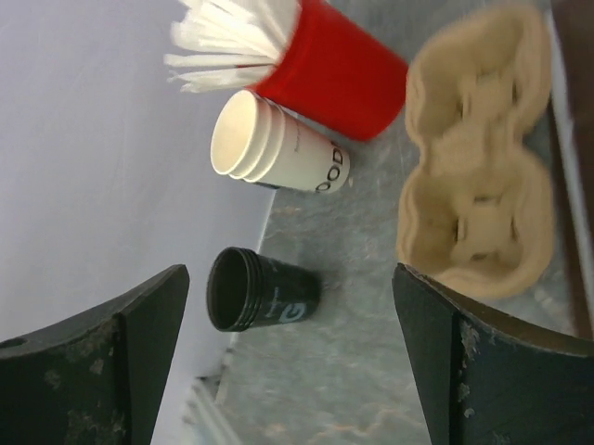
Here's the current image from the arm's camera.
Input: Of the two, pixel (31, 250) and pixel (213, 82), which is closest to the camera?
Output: Should be pixel (213, 82).
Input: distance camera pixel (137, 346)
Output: I'd say 10.0 cm.
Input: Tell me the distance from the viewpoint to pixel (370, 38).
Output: 35.8 cm, roughly.
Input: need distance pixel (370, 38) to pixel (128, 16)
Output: It's about 31.5 cm.
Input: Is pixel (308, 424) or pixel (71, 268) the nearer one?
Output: Going with pixel (308, 424).
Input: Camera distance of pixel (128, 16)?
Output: Looks like 45.8 cm.
